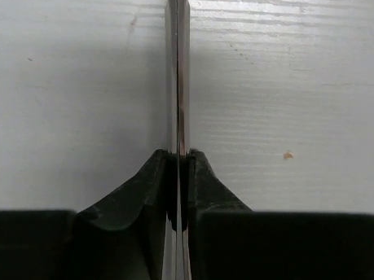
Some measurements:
> how much left or right till im lined up with the metal blade at (175, 46)
Give it in cm. Tell me briefly.
0.2cm left.
> Would the hand remain short of the metal blade at (175, 46) following a 8cm forward move along its axis? Yes or no?
No.
